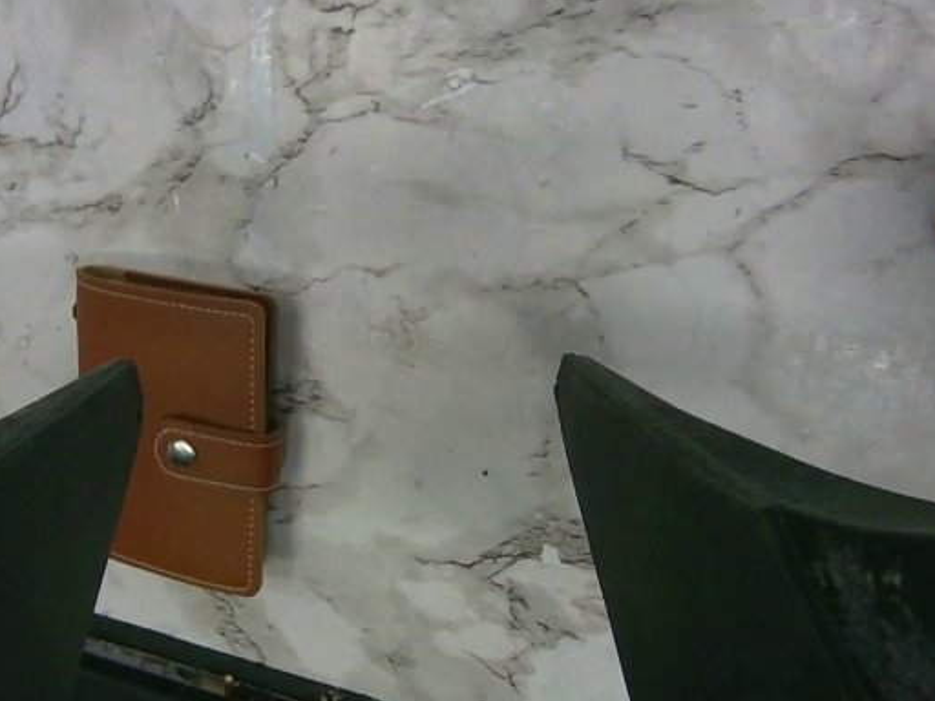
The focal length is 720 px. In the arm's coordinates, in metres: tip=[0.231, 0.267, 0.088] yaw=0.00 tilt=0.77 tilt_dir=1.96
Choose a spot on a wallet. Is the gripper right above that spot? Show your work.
Wallet: at (198, 340)
Going straight down, the gripper lands at: (439, 307)
Gap right in the image ≈ -0.073 m
Gap up in the image ≈ -0.011 m
Image right, in the arm's axes = (cos(yaw), sin(yaw)) = (cos(0.00), sin(0.00)) = (1.000, 0.000)
Image up, in the arm's axes = (-sin(yaw), cos(yaw)) = (0.000, 1.000)
Move = gap right × image right + gap up × image up = -0.073 × (1.000, 0.000) + (-0.011) × (0.000, 1.000) = (-0.073, -0.011) m
Goal = tip + move = (0.231, 0.267) + (-0.073, -0.011) = (0.158, 0.256) m
Distance to move = √((-0.073)² + (-0.011)²) = 0.074 m
Lined up (within 0.02 m)? 0.074 ≥ 0.02, so no
